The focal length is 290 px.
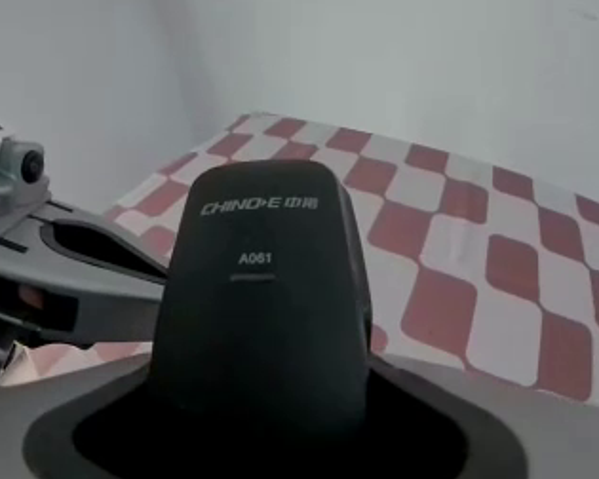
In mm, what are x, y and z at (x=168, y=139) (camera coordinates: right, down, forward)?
(-724, -549, 1425)

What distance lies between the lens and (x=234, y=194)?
0.345 feet

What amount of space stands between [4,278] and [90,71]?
135.8 cm

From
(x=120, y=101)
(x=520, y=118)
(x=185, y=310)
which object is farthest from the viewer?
(x=120, y=101)

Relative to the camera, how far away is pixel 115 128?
3.712ft

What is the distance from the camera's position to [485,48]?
0.67 m

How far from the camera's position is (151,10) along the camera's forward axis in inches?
39.90

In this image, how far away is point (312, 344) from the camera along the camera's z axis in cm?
8.5

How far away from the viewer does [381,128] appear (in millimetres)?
1028

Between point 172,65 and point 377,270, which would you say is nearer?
point 377,270

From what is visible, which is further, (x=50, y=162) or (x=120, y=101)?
(x=120, y=101)

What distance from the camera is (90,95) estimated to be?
0.97 m

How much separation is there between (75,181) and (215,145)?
1002mm

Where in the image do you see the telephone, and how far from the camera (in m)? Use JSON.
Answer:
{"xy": [261, 291], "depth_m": 0.091}

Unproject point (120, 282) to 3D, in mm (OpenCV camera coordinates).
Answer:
(-77, 20, 111)

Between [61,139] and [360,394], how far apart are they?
4.605ft

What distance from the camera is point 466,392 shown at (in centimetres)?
8.0

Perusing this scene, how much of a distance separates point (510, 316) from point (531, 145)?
33.86 inches
